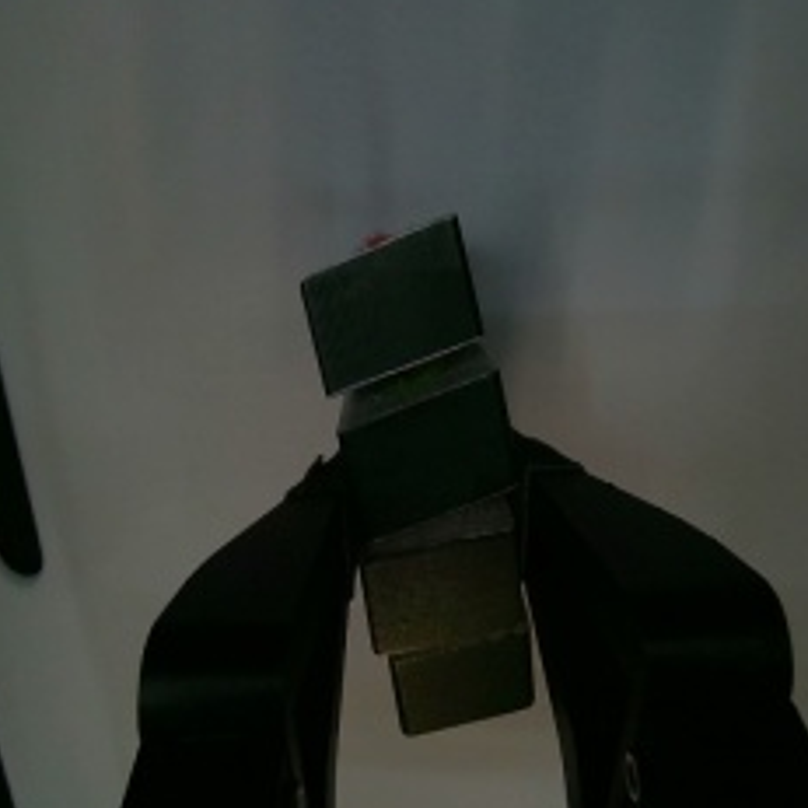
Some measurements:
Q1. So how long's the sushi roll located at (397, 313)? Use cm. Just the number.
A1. 3

